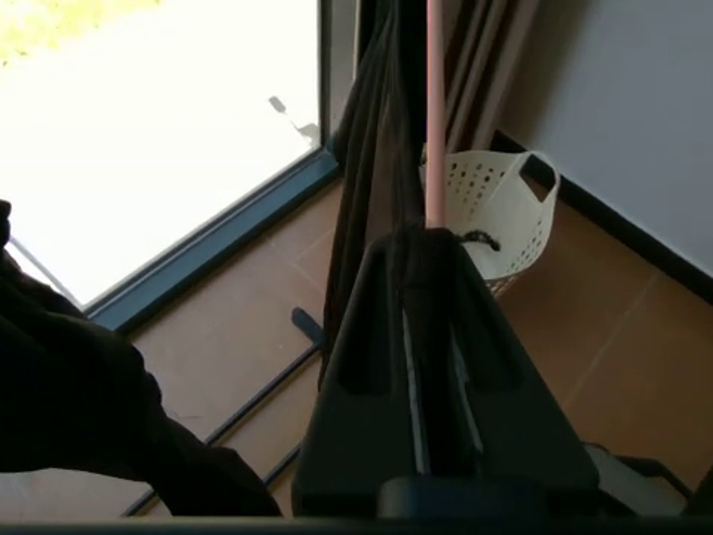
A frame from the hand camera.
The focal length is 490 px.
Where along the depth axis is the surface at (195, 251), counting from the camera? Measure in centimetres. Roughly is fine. 139
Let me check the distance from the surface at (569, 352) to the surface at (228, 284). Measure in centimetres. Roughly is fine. 99
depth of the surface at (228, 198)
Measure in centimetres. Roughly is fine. 149
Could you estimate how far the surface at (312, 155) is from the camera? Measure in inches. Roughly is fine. 63
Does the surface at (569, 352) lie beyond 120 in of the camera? no
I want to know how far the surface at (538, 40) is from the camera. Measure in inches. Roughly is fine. 52
